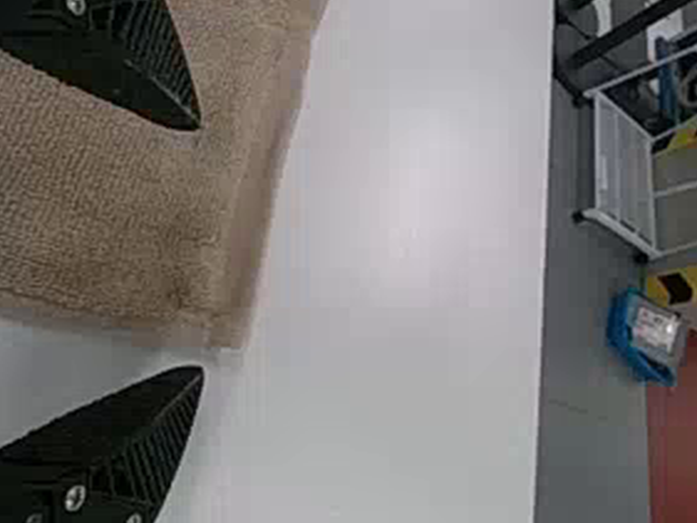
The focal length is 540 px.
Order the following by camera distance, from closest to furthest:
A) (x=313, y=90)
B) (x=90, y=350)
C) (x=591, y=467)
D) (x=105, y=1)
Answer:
(x=105, y=1), (x=90, y=350), (x=313, y=90), (x=591, y=467)

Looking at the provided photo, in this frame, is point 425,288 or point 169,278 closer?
point 169,278

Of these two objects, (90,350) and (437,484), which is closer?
(90,350)

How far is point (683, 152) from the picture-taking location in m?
1.95

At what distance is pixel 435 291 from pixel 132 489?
0.17m

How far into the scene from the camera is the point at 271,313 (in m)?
0.23

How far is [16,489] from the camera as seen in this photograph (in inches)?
4.67

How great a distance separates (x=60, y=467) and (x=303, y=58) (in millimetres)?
194

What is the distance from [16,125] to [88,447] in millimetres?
114

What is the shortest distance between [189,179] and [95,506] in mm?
121

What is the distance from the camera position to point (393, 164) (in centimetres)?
28.0

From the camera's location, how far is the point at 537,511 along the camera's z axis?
1.39 m

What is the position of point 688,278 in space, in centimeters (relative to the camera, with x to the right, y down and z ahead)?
(119.8, 6.3, 177.5)

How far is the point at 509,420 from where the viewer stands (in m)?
0.28

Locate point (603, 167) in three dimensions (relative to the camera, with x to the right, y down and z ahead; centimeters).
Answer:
(90.7, -33.5, 181.3)

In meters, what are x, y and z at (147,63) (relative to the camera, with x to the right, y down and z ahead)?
(-0.056, -0.056, 0.156)

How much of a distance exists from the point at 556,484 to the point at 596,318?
56.9 centimetres

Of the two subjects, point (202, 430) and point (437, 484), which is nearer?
point (202, 430)

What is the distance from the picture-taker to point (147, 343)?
0.20 metres

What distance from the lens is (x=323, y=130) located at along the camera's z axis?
0.26 m

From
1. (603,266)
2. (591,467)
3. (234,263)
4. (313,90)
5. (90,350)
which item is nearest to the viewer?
(90,350)

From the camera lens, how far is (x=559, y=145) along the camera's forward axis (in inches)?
73.20

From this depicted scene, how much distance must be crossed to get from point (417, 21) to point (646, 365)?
1740mm
